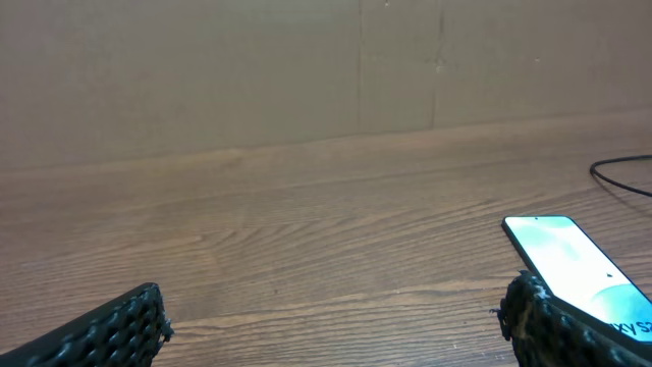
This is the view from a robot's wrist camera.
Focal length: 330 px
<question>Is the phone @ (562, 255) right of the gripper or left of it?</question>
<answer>Right.</answer>
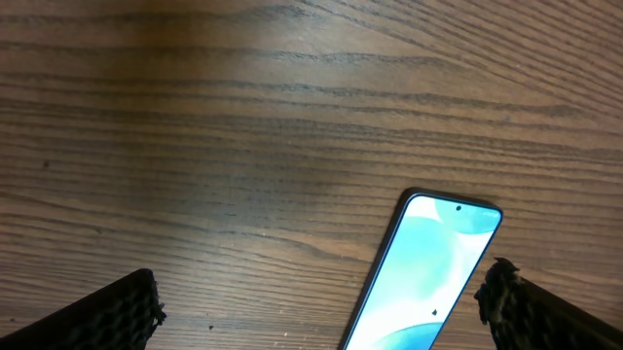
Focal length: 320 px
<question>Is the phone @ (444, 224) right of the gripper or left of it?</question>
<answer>Right.</answer>
